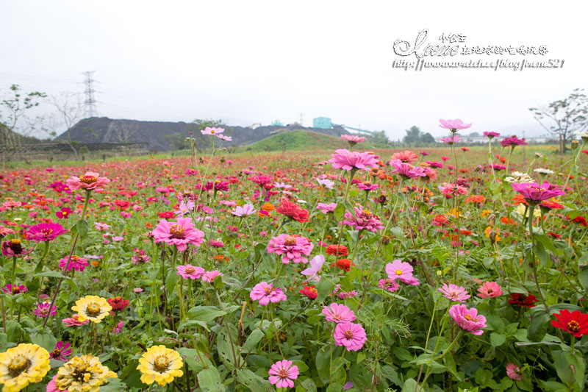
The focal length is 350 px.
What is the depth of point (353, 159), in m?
0.534
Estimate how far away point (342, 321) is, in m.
0.495
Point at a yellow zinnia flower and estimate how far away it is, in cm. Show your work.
Pixel: (83, 374)
Opposite edges: (55, 379), (115, 373)
Size in pixels = √((115 − 55)² + (379 − 373)²) = 60 px
Physical size ≈ 6.5 cm
Depth = focal length × physical size / size in pixels = 350 × 6.5 / 60 = 37.9 cm
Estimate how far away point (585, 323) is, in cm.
47.5
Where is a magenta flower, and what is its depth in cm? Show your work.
Pixel: (536, 191)
Opposite edges: (512, 187), (564, 193)
Size in pixels = √((564 − 512)² + (193 − 187)²) = 52 px
Physical size ≈ 7.7 cm
Depth = focal length × physical size / size in pixels = 350 × 7.7 / 52 = 51.8 cm
